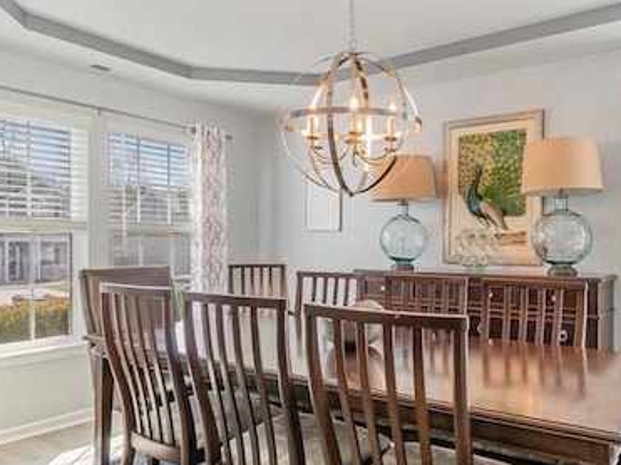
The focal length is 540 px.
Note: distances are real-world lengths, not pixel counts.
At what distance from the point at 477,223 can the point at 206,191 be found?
2194mm

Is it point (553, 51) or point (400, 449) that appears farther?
point (553, 51)

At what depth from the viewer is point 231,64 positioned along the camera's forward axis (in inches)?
159

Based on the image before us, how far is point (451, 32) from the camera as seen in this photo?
10.8ft

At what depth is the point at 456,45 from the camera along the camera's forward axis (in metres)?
3.45

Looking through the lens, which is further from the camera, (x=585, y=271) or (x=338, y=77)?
(x=338, y=77)

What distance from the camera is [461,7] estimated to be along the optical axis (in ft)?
9.61

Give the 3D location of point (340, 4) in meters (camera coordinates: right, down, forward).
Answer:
(0.17, -1.22, 2.94)

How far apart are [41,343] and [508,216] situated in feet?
10.8

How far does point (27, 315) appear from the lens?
3.83 metres

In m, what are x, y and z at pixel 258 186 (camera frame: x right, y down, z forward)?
(-0.47, -0.44, 5.30)

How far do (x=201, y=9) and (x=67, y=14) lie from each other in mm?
761

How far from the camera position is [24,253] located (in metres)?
3.83

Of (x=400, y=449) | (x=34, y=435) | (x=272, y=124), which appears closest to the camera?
(x=400, y=449)

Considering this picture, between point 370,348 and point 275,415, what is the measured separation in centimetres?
51

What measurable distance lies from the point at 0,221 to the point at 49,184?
40 cm

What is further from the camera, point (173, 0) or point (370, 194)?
point (370, 194)

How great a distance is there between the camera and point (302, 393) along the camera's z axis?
196cm

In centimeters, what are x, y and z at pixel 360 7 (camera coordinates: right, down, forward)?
(29, -122, 298)

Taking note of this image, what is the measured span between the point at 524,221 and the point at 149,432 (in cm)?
260

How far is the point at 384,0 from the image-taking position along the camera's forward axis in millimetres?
2885

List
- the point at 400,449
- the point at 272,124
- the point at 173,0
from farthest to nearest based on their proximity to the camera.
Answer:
the point at 272,124 → the point at 173,0 → the point at 400,449

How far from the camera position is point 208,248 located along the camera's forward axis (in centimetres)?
454
